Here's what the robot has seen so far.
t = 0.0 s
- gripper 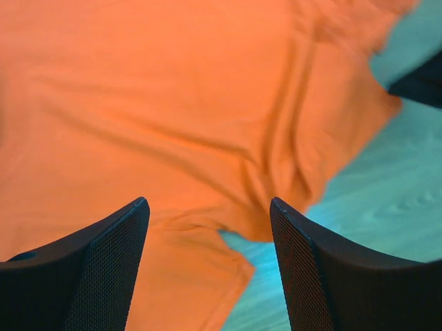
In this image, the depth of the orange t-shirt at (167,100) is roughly thirty-three centimetres.
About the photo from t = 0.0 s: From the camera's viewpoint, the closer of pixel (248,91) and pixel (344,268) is pixel (344,268).
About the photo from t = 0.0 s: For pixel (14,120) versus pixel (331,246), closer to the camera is pixel (331,246).
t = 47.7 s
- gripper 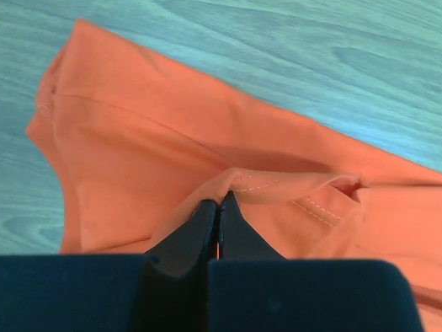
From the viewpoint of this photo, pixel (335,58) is twenty-two centimetres away.
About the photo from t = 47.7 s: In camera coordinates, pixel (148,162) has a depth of twenty-two centimetres.
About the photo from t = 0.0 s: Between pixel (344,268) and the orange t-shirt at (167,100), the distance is thirty centimetres.
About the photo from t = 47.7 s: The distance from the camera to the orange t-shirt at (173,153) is twenty-two centimetres.
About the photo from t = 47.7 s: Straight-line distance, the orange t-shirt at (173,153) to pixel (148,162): two centimetres.
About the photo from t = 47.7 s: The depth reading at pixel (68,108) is twenty-one centimetres.
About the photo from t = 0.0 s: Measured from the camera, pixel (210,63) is thirty-four centimetres away.
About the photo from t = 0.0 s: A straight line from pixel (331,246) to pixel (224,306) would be twenty-five centimetres long.
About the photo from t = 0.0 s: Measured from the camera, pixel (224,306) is thirty centimetres away.
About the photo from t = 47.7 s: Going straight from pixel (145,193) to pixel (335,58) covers sixteen centimetres.
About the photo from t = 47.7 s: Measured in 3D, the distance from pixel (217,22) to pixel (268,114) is seven centimetres.
